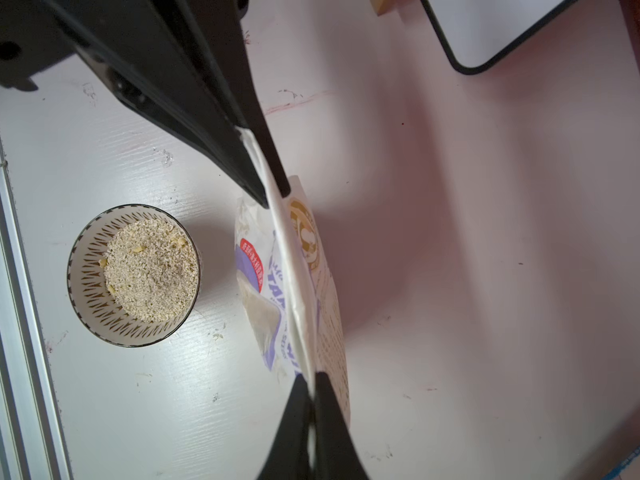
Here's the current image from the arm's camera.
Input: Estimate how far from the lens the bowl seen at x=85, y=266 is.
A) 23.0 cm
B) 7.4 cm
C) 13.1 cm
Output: A)
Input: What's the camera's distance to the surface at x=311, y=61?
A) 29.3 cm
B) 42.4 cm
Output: A)
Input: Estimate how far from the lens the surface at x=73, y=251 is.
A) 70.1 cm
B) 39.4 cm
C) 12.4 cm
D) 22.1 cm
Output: D)
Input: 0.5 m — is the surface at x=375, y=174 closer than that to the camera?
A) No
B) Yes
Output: B)
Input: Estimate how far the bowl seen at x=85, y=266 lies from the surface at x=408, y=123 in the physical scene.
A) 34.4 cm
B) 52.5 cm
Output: A)
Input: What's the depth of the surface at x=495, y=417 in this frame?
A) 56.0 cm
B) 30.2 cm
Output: B)
